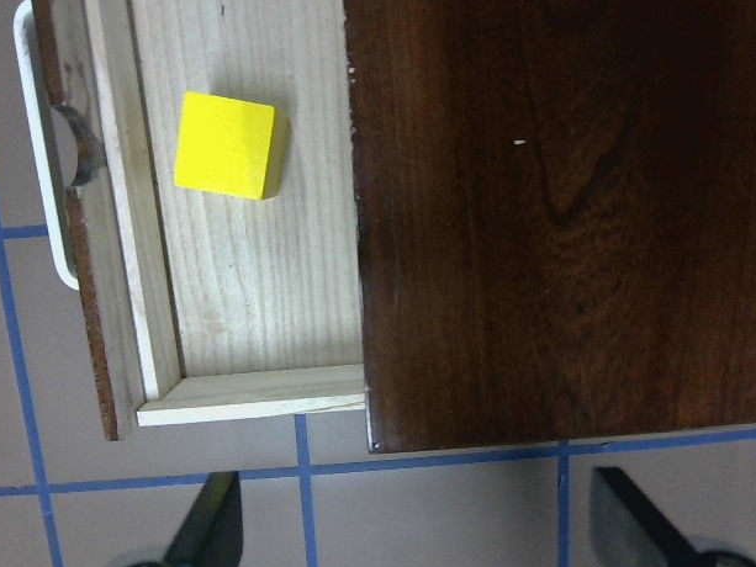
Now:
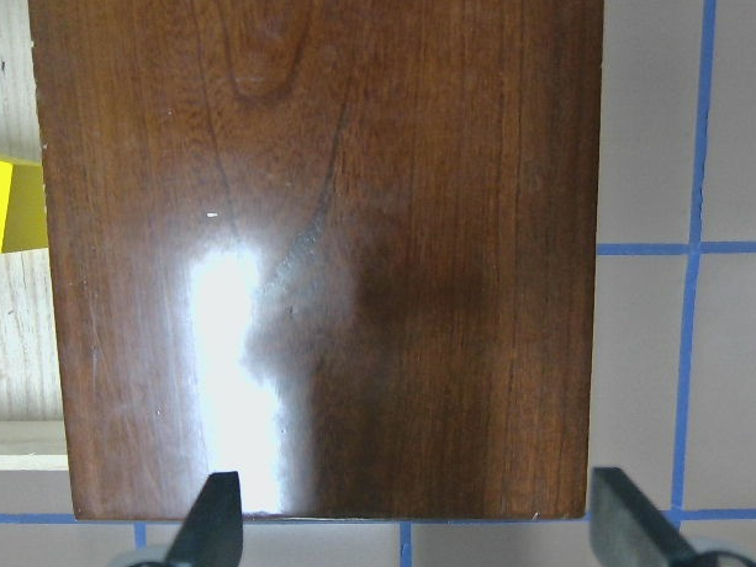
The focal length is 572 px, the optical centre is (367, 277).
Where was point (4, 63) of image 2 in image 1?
[223, 7]
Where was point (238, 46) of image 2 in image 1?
out of view
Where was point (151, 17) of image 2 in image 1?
out of view
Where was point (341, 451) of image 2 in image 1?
[632, 369]
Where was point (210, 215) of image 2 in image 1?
[517, 142]
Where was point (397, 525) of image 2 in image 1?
[554, 456]
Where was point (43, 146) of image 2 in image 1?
[351, 79]
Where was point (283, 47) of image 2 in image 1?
out of view
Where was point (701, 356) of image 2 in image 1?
out of view
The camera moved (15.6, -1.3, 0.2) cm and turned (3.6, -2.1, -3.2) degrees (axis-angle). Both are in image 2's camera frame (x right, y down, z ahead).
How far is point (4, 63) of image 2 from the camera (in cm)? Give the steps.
Same point in image 1: (223, 7)
Lens distortion: small
Without the rotation = (223, 7) rotated by (-3.6, 2.1, 3.2) degrees = (262, 45)
Disparity in x = 262 − 4 = 258 px
Pixels from centre = 262 − 367 = -105 px
Depth = (focal length × move right − pixels from centre × move ahead) ÷ disparity = (572 × 15.6 − (-105) × 0.2) ÷ 258 = (8923.2 − (-21)) ÷ 258 = 8944.2 ÷ 258 = 34.7 cm
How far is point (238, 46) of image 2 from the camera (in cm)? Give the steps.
Same point in image 1: out of view, so can't triangulate
Estimated depth ≈ 25.7 cm
